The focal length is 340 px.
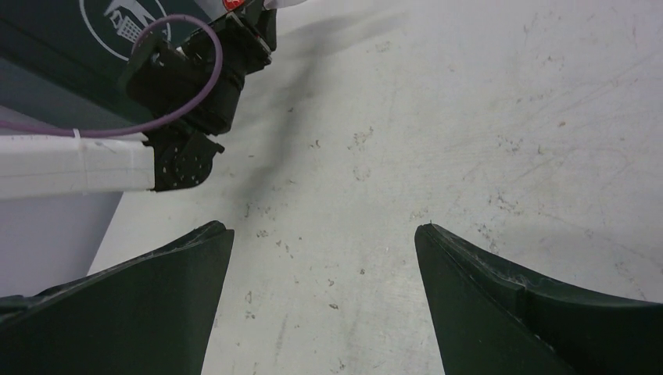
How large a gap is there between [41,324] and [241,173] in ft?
1.56

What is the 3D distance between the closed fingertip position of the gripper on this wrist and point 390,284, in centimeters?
18.9

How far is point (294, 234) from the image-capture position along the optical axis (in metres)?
0.41

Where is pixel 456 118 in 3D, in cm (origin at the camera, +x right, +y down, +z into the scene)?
(13.0, -7.0, 34.7)

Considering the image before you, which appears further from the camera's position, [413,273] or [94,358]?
[413,273]

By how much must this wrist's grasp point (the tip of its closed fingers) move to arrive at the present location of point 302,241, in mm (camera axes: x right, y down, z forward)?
(-27, 45, 243)

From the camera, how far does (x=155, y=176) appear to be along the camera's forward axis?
1.203ft

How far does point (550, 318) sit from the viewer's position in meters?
0.06

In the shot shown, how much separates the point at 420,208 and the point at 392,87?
0.544 feet

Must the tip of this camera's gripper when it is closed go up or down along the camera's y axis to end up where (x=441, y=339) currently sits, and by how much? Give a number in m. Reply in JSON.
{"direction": "down", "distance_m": 0.036}

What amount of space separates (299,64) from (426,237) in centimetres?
47.6

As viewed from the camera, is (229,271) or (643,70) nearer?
(643,70)

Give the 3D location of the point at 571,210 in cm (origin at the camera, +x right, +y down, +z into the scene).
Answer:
(18.5, 1.8, 25.7)

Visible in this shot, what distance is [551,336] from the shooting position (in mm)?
61

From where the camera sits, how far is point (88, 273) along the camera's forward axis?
675 mm

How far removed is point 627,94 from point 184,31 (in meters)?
0.62

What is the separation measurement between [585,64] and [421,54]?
0.561ft

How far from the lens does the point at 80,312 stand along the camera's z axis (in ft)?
0.19

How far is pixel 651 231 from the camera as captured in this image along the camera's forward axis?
0.23 metres

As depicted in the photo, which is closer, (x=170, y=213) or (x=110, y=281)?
(x=110, y=281)

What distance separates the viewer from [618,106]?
26.8 cm

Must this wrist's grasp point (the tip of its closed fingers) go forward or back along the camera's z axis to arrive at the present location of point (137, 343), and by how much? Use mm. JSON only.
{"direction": "back", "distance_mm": 73}

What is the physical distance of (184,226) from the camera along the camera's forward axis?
546mm

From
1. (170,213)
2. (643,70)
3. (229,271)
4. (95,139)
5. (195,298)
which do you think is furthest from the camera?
(170,213)

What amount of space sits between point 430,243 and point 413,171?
0.749 ft

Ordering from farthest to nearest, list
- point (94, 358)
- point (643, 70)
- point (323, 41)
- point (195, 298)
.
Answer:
point (323, 41), point (643, 70), point (195, 298), point (94, 358)

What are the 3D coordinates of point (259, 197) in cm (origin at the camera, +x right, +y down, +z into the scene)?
(-9.5, 1.4, 46.9)
